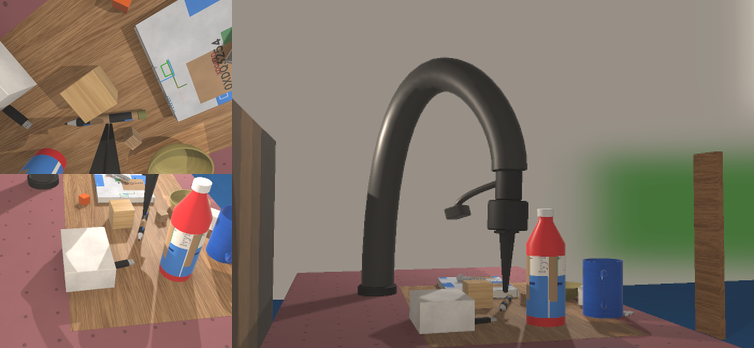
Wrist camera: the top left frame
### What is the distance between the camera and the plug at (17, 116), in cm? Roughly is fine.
20

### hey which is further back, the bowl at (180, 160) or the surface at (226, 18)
bowl at (180, 160)

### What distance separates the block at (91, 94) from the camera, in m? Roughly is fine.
0.14

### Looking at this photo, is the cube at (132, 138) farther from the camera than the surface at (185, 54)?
yes

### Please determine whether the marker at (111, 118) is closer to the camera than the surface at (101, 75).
no

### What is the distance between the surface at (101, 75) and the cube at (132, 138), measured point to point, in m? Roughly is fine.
0.12

